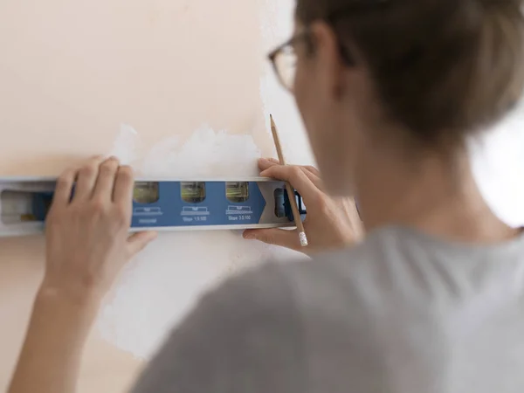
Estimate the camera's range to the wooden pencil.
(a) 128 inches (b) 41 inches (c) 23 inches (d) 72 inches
b
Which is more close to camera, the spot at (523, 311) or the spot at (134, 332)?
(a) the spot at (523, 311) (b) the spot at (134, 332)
a
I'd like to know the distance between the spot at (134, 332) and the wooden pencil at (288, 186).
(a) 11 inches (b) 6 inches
a
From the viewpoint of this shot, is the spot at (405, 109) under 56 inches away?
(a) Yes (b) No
a
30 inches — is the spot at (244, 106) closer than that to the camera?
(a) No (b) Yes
a
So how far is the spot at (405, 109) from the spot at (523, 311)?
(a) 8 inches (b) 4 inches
a
